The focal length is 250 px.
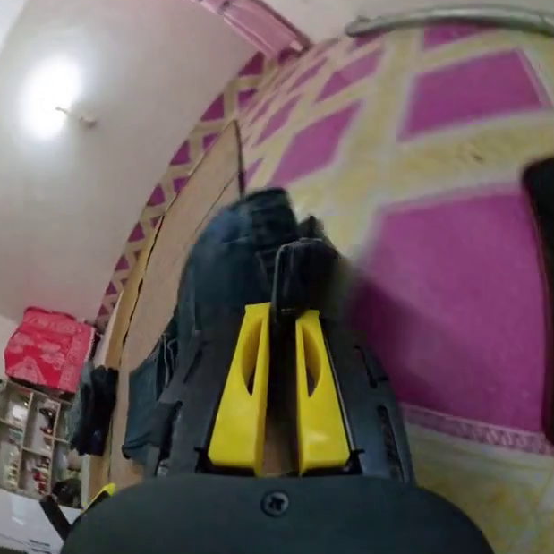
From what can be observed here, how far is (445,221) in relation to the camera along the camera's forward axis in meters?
0.196

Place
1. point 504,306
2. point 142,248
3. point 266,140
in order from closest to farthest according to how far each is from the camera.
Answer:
point 504,306, point 266,140, point 142,248

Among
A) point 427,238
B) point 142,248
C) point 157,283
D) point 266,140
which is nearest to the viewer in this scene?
point 427,238

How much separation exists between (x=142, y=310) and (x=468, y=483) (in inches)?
48.55

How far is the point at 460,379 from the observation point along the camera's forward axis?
13.4 cm

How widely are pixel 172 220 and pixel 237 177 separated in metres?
0.933

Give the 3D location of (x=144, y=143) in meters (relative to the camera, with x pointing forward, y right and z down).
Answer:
(1.744, -1.055, -1.091)

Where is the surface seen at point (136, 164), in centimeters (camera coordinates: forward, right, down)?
(183.8, -116.4, -96.3)

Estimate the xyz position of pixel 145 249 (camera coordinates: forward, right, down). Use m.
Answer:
(2.037, -1.139, -0.261)

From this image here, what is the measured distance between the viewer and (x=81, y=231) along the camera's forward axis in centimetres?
209.7

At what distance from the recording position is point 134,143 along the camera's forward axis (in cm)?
172.7

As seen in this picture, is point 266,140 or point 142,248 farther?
point 142,248

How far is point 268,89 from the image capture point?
4.208ft

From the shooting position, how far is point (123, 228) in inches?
85.90

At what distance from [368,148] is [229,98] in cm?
179.7

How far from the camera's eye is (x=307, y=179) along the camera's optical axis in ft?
1.367

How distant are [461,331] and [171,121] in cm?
218.8

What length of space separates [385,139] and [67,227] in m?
2.843

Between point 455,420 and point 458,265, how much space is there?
0.385ft

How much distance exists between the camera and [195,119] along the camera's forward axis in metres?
1.704

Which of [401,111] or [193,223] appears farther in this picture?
[193,223]

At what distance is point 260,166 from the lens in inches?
25.31
